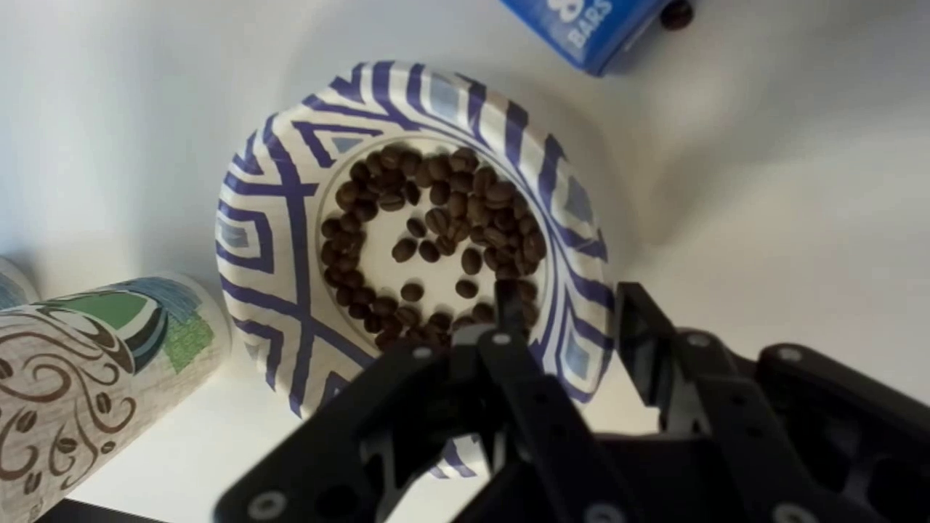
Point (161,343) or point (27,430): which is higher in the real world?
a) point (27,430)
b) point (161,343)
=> a
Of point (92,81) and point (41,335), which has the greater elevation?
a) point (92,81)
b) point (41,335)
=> b
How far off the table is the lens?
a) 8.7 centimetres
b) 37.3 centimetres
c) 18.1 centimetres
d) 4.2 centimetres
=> c
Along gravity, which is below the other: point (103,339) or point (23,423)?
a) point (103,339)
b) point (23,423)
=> a
